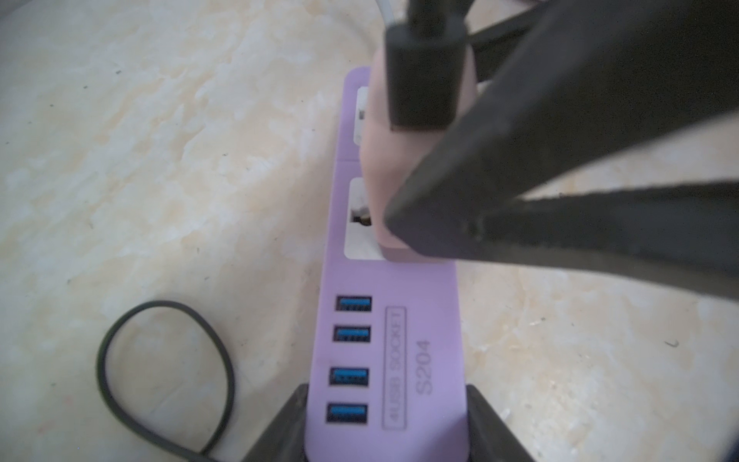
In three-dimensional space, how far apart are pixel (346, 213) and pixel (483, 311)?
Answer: Around 7.1 cm
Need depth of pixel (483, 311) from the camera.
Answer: Around 11.2 cm
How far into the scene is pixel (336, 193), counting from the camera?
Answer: Around 9.9 cm
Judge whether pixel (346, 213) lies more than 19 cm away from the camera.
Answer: No
